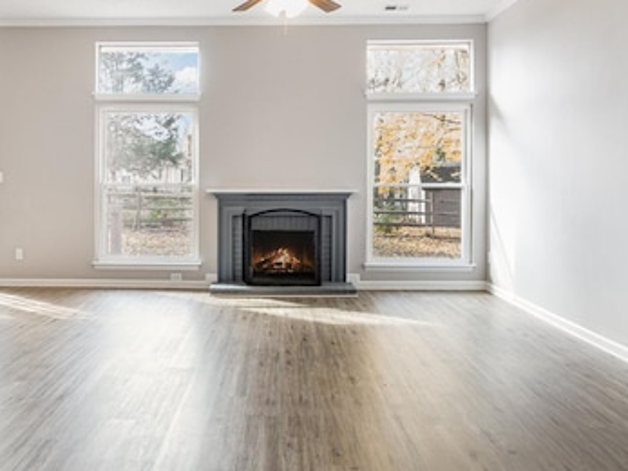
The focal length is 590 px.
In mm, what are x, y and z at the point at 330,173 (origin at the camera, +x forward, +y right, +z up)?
(6668, 168, 710)

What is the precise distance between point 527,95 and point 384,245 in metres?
2.20

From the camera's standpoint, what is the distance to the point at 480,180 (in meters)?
6.79

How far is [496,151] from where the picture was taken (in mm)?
6490

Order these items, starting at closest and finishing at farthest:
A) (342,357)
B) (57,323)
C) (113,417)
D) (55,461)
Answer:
(55,461) → (113,417) → (342,357) → (57,323)

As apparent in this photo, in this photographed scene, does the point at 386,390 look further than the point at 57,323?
No

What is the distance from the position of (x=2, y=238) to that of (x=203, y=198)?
2.36m

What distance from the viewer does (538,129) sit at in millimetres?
5452

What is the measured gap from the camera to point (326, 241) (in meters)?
6.63

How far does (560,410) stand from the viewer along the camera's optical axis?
327 centimetres

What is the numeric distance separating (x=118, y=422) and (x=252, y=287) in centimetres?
359

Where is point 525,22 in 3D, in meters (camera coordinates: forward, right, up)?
(5.66, 1.98, 2.01)

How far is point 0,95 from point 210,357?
4451 mm

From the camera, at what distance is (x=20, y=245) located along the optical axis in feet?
21.4

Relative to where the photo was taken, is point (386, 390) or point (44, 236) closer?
point (386, 390)

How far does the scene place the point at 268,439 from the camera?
272 centimetres

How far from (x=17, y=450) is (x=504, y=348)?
3.25 meters

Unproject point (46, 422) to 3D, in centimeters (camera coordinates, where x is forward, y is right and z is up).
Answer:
(281, -129, -90)

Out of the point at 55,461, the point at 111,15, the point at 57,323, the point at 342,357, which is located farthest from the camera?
the point at 111,15

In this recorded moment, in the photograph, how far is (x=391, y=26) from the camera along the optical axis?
6593 mm

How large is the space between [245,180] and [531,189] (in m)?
2.92

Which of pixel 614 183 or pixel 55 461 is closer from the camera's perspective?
pixel 55 461

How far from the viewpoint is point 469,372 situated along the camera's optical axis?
3868 millimetres
